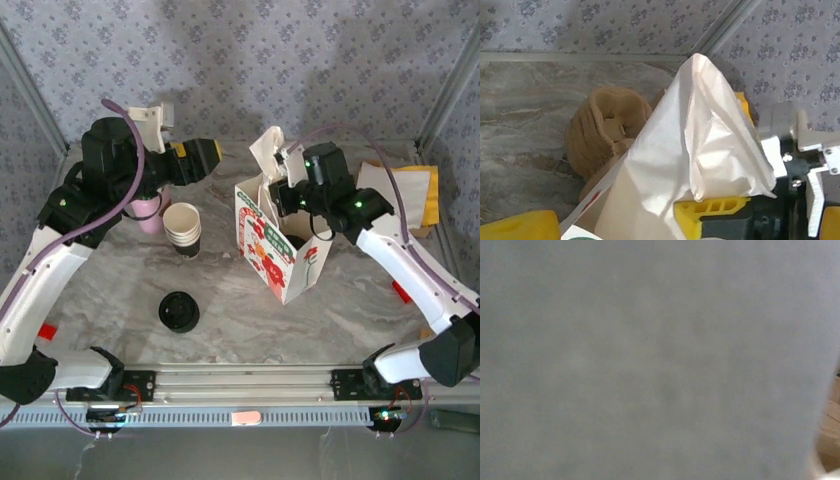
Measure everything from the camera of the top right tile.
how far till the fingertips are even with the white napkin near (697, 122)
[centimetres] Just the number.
14.8
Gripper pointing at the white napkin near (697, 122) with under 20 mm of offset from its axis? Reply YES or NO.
NO
